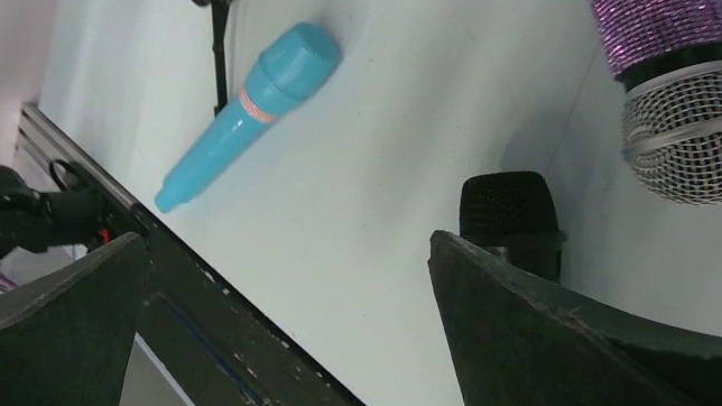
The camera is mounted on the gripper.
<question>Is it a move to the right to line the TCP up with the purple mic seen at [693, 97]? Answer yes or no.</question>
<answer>Yes.</answer>
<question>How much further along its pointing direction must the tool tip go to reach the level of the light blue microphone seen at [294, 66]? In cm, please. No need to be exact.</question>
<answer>~18 cm.</answer>
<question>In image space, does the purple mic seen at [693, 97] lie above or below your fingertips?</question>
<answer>Above.</answer>
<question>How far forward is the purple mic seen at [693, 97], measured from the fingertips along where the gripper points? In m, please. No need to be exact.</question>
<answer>~0.05 m.</answer>
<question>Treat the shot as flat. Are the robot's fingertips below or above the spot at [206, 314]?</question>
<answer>Above.</answer>
